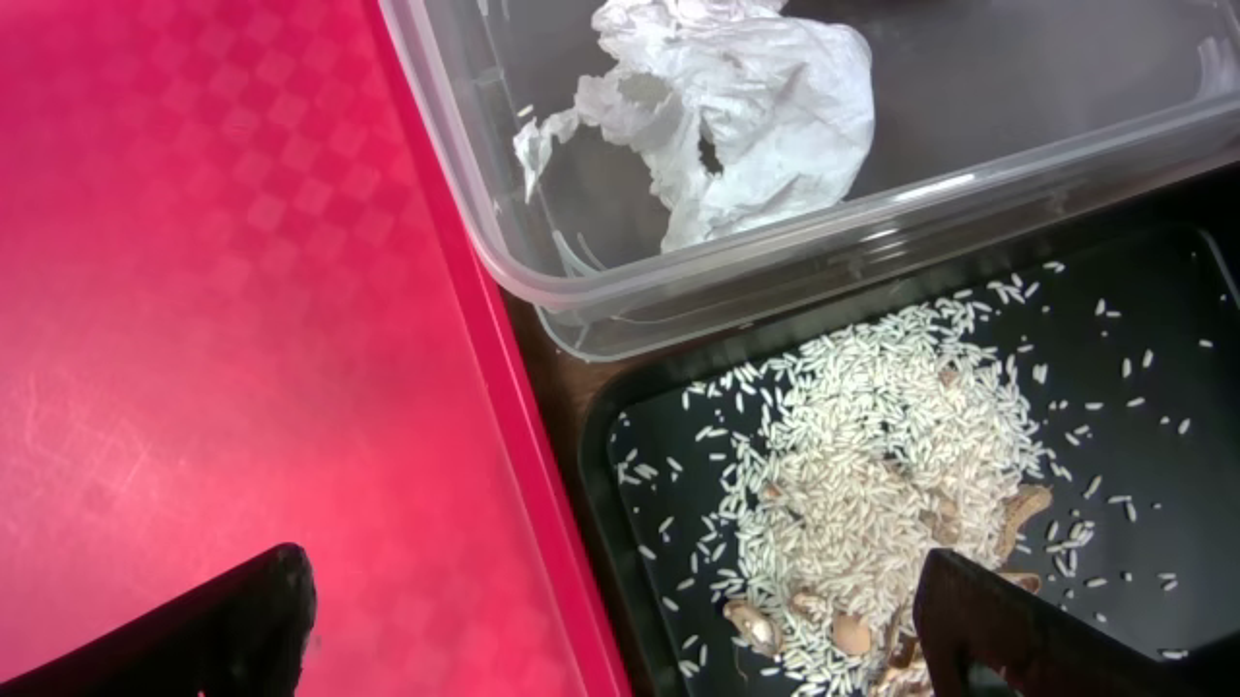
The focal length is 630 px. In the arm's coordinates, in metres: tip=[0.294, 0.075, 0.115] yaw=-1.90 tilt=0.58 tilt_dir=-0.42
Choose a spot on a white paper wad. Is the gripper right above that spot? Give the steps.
White paper wad: at (717, 107)
Going straight down, the gripper lands at: (594, 502)
Gap right in the image ≈ 0.033 m
Gap up in the image ≈ 0.115 m
Image right, in the arm's axes = (cos(yaw), sin(yaw)) = (cos(-1.90), sin(-1.90)) = (-0.323, -0.946)
Image up, in the arm's axes = (-sin(yaw), cos(yaw)) = (0.946, -0.323)
Move = gap right * image right + gap up * image up = 0.033 * (-0.323, -0.946) + 0.115 * (0.946, -0.323) = (0.098, -0.068) m
New position = tip + move = (0.294, 0.075) + (0.098, -0.068) = (0.392, 0.007) m
Length of the move = sqrt(0.098^2 + (-0.068)^2) = 0.119 m
Lined up (within 0.02 m)? 0.119 >= 0.02, so no
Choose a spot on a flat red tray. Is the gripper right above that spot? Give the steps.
Flat red tray: at (231, 291)
Going straight down, the gripper lands at: (594, 502)
Gap right in the image ≈ -0.130 m
Gap up in the image ≈ 0.072 m
Image right, in the arm's axes = (cos(yaw), sin(yaw)) = (cos(-1.90), sin(-1.90)) = (-0.323, -0.946)
Image up, in the arm's axes = (-sin(yaw), cos(yaw)) = (0.946, -0.323)
Move = gap right * image right + gap up * image up = -0.130 * (-0.323, -0.946) + 0.072 * (0.946, -0.323) = (0.110, 0.100) m
New position = tip + move = (0.294, 0.075) + (0.110, 0.100) = (0.404, 0.175) m
Length of the move = sqrt(0.110^2 + 0.100^2) = 0.149 m
Lined up (within 0.02 m)? 0.149 >= 0.02, so no
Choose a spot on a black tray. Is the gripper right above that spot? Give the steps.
Black tray: at (1163, 332)
Going straight down, the gripper lands at: (594, 502)
Gap right in the image ≈ 0.212 m
Gap up in the image ≈ 0.062 m
Image right, in the arm's axes = (cos(yaw), sin(yaw)) = (cos(-1.90), sin(-1.90)) = (-0.323, -0.946)
Image up, in the arm's axes = (-sin(yaw), cos(yaw)) = (0.946, -0.323)
Move = gap right * image right + gap up * image up = 0.212 * (-0.323, -0.946) + 0.062 * (0.946, -0.323) = (-0.010, -0.221) m
New position = tip + move = (0.294, 0.075) + (-0.010, -0.221) = (0.284, -0.146) m
Length of the move = sqrt((-0.010)^2 + (-0.221)^2) = 0.221 m
Lined up (within 0.02 m)? 0.221 >= 0.02, so no
